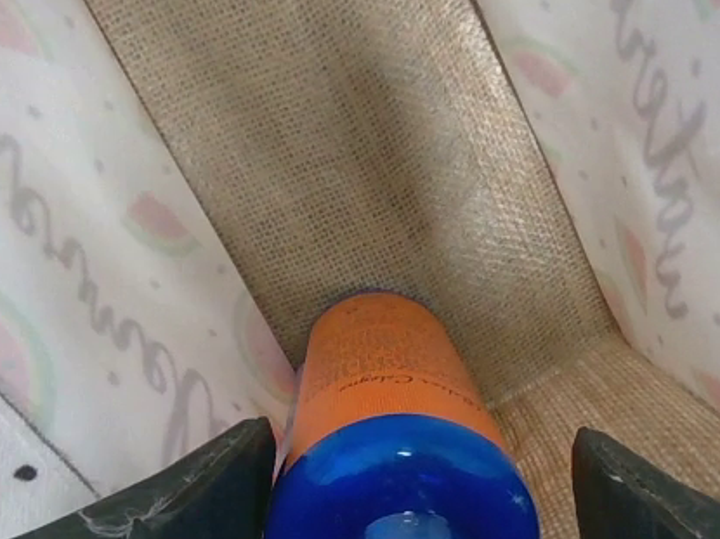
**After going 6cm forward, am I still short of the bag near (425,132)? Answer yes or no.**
Yes.

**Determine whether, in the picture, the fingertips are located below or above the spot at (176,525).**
Above.

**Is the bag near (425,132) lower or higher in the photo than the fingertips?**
Higher.

